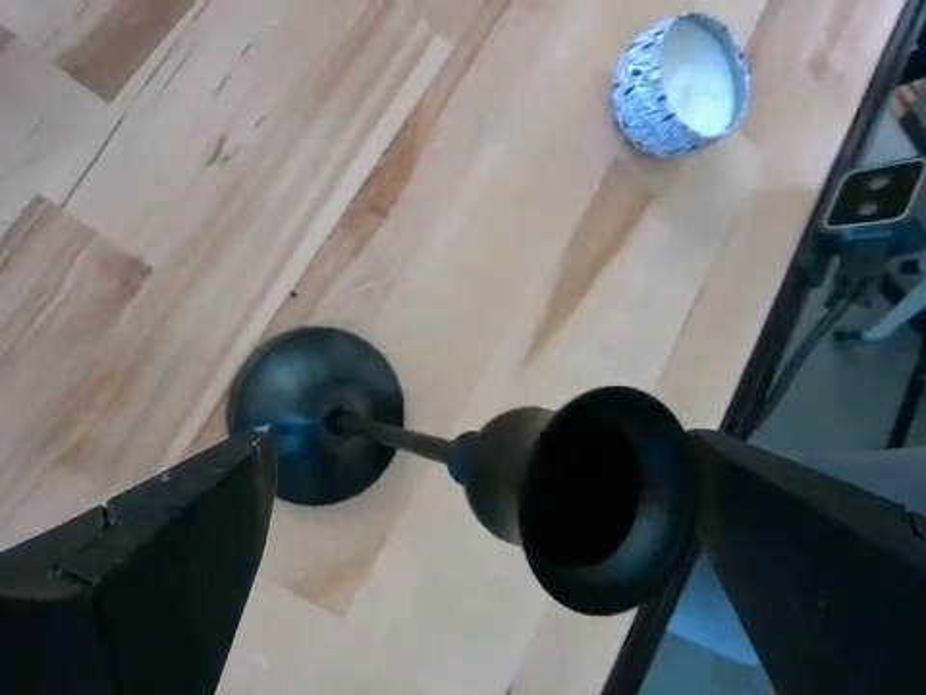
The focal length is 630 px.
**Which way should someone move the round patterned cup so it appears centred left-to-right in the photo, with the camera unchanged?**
left

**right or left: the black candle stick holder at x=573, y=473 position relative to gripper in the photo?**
right

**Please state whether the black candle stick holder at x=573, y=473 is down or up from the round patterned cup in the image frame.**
down

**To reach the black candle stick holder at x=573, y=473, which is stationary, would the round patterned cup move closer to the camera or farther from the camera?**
closer

